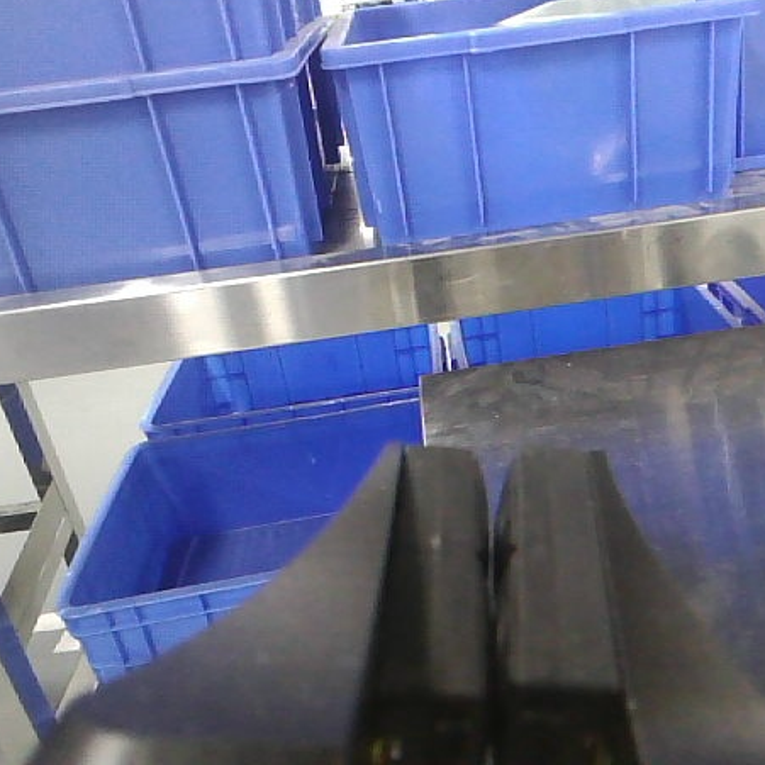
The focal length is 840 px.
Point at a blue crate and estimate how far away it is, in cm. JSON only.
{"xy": [117, 178], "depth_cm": 65.2}
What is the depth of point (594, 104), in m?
0.679
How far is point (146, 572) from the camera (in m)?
1.039
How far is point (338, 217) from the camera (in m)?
0.779
